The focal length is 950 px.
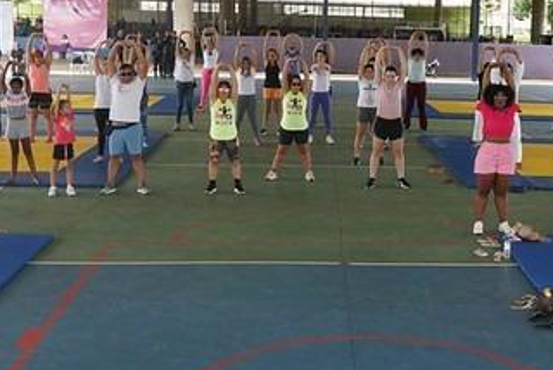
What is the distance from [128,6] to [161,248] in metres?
36.1

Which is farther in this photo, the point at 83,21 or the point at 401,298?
the point at 83,21

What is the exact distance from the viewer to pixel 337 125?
20.9 m

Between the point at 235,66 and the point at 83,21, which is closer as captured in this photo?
the point at 235,66

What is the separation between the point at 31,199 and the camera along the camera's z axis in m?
12.9

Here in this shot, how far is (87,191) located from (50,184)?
48cm

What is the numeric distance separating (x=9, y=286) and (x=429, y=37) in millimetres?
30127

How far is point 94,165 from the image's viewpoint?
15.3 m

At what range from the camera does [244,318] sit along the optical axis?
8.11 m

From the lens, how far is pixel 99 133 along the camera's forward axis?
15388 mm

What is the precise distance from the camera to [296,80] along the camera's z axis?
13864mm

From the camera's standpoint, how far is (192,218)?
11.8m

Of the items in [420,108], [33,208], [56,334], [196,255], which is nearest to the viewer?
[56,334]

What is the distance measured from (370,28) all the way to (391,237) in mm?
28749

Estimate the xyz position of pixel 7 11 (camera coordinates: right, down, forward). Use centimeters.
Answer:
(-877, -577, 3259)

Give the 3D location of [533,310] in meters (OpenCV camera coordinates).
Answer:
(2.19, 1.08, 7.98)

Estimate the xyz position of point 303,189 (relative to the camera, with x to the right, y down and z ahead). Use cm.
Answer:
(39, 6, 1352)

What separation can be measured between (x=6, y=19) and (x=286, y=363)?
91.8ft

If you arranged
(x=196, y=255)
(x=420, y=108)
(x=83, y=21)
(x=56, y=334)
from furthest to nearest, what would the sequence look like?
(x=83, y=21), (x=420, y=108), (x=196, y=255), (x=56, y=334)

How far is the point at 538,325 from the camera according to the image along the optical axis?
7.75 metres

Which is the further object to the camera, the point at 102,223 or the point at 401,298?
the point at 102,223

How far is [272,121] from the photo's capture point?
21.6 meters

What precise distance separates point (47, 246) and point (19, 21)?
3865cm
